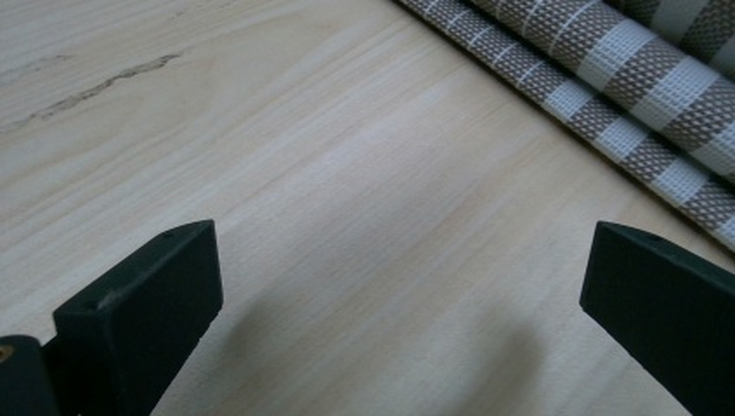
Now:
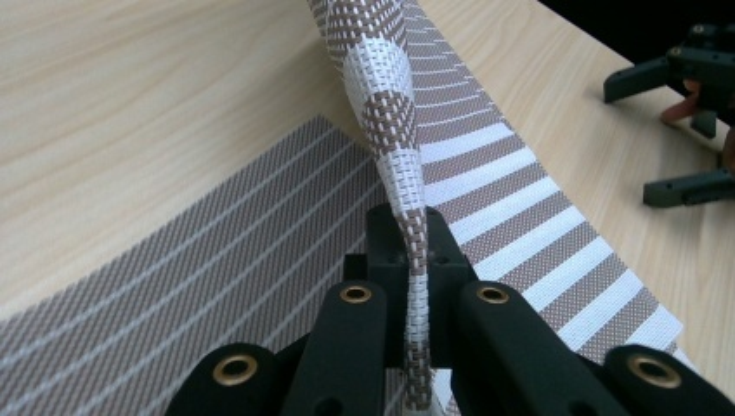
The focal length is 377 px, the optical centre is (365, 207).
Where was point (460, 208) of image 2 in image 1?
out of view
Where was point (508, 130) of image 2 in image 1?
out of view
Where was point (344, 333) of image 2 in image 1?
on the gripper
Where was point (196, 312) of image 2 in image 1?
out of view
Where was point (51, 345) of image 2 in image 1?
out of view
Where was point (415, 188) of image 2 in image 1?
out of view
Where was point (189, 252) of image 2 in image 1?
out of view
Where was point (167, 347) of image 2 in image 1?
out of view
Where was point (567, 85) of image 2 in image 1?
out of view
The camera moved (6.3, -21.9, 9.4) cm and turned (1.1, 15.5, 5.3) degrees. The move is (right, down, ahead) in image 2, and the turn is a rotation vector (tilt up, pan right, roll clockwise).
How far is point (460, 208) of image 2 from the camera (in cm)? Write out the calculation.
In image 1: out of view, so can't triangulate
Estimated depth ≈ 20.4 cm
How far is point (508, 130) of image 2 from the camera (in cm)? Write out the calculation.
In image 1: out of view, so can't triangulate
Estimated depth ≈ 24.9 cm
